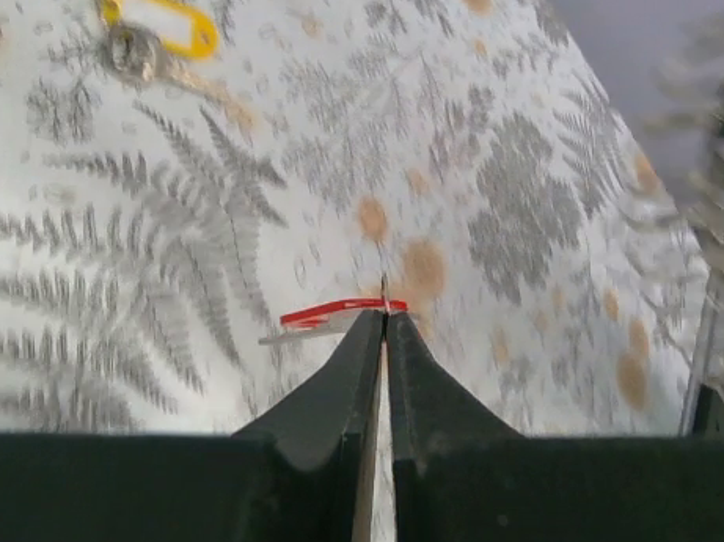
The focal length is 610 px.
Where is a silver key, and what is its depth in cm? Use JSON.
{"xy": [135, 54], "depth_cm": 24.4}
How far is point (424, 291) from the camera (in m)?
0.315
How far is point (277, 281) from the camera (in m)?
0.257
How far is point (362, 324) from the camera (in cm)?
13.5
